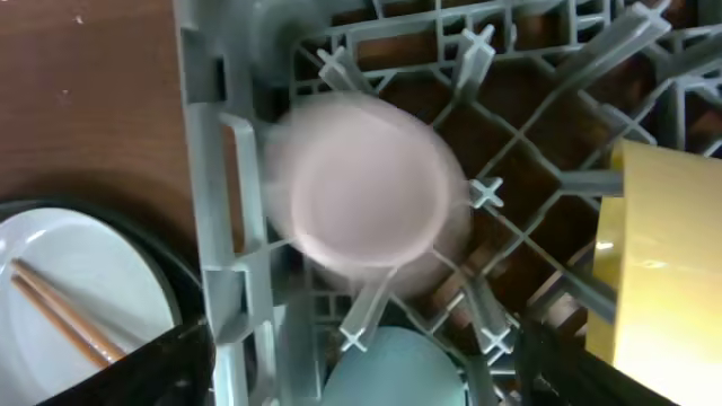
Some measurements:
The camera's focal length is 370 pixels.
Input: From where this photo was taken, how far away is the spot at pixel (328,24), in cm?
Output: Approx. 21.2 cm
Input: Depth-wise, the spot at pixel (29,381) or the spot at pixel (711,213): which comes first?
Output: The spot at pixel (711,213)
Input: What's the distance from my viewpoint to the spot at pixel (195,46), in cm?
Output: Approx. 14.1 cm
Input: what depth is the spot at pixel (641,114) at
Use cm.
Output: Approx. 18.7 cm
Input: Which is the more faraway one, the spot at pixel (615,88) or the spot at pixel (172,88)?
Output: The spot at pixel (172,88)
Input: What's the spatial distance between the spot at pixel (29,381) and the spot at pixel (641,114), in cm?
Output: Approx. 46.0 cm
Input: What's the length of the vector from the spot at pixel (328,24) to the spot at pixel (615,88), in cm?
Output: Approx. 16.4 cm
